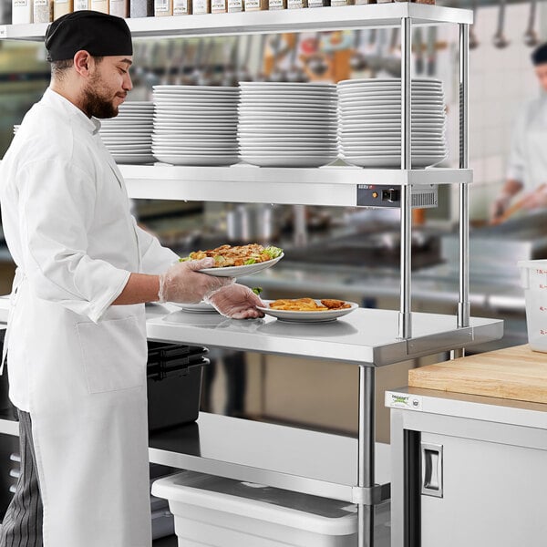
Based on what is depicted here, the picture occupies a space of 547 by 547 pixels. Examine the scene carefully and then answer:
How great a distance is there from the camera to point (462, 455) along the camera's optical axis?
367 centimetres

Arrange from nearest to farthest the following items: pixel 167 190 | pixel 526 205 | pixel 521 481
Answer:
pixel 521 481, pixel 167 190, pixel 526 205

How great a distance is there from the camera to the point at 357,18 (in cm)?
409

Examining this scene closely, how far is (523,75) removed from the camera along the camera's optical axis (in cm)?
768

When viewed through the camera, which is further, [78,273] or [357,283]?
[357,283]

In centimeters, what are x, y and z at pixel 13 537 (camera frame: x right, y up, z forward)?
(-68, -69, 425)

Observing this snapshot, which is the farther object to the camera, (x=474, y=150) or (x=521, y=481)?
(x=474, y=150)

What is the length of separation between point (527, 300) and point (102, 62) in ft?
3.99

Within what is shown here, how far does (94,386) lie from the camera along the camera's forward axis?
3929 mm

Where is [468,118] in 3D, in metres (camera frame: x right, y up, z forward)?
(0.52, 0.42, 4.37)

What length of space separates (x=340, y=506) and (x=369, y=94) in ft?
3.62

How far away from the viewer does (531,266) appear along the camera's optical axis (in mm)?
4031

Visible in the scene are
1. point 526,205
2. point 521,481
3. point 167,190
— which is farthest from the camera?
point 526,205

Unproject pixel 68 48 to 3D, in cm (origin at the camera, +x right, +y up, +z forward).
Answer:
(-50, 54, 395)

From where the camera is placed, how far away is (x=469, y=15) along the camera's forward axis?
435cm

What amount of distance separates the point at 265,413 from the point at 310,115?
16.5 feet

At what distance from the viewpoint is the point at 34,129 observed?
3.88m

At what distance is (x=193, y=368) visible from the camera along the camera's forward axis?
5290 millimetres

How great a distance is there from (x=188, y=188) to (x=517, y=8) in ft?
11.0

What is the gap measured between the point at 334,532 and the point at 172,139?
125cm

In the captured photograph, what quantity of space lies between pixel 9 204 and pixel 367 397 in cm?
98

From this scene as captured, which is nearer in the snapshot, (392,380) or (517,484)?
(517,484)

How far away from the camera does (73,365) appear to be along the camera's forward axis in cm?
392
